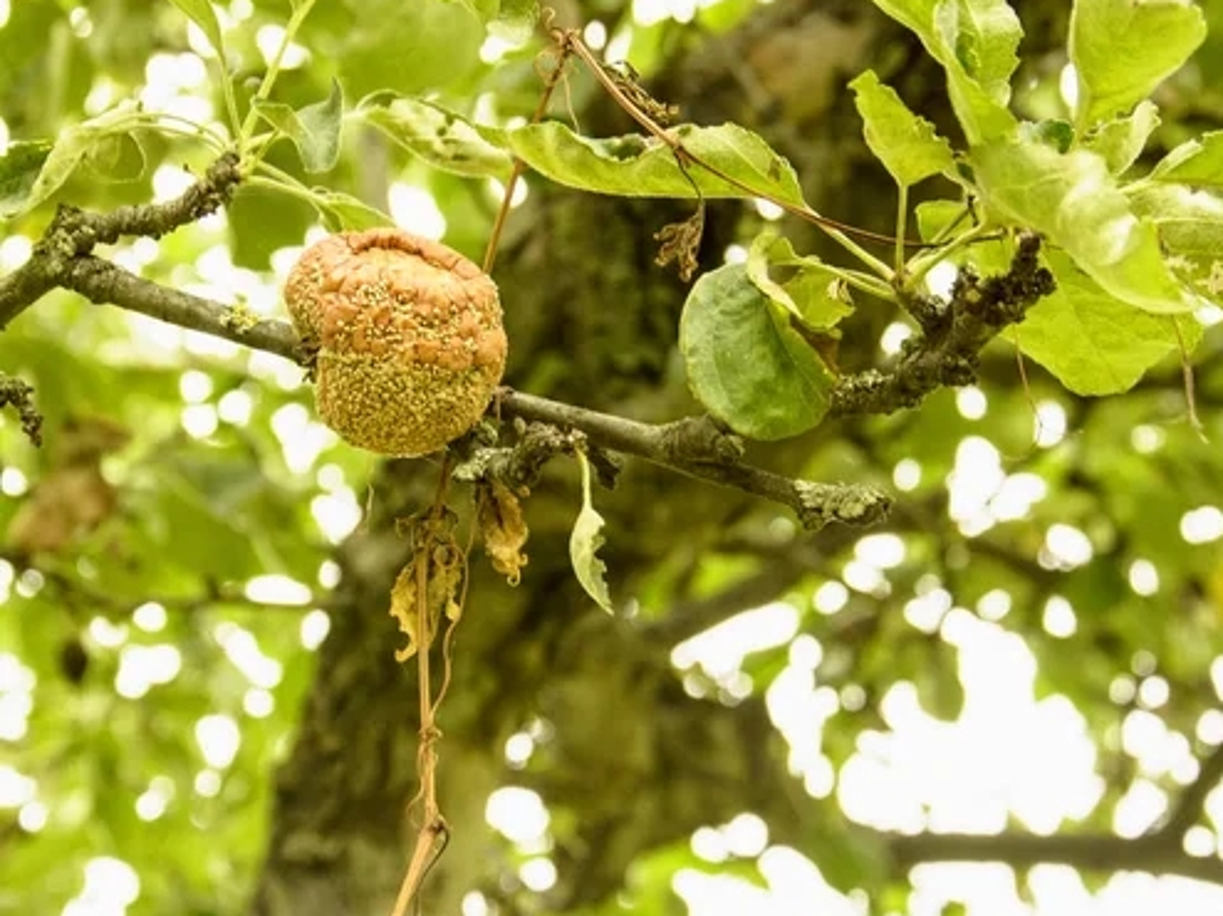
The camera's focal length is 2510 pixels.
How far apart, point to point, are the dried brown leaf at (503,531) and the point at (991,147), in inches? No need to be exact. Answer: Roughly 7 inches.
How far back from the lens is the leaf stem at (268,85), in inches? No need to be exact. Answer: Roughly 22 inches.
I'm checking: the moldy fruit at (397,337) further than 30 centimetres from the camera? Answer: Yes.
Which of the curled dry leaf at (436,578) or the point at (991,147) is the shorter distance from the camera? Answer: The point at (991,147).
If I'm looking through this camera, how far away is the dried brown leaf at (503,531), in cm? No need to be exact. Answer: Roughly 57 centimetres.
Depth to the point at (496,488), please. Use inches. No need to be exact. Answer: Roughly 22 inches.
